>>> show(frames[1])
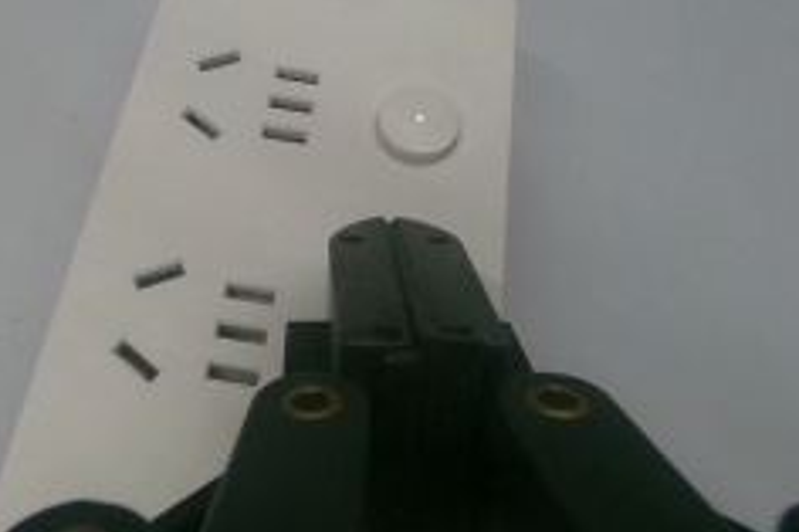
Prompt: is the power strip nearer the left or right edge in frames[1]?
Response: left

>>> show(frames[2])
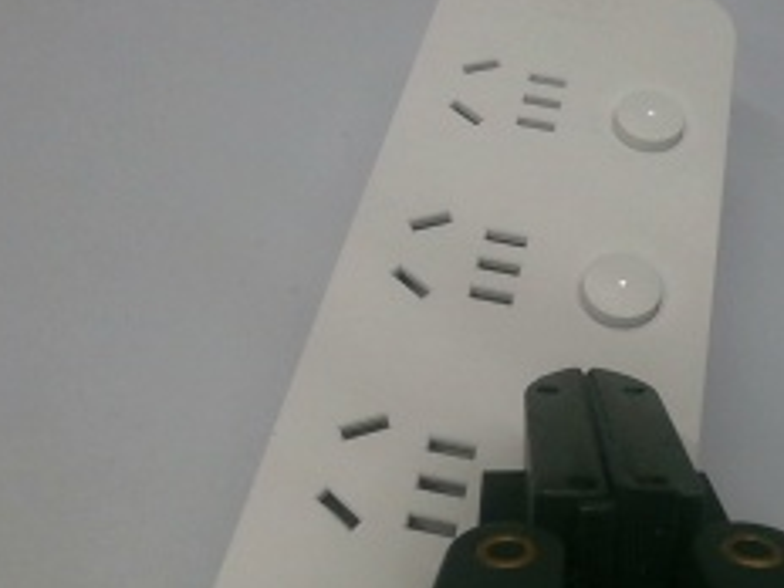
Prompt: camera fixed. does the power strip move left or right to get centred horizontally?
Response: left

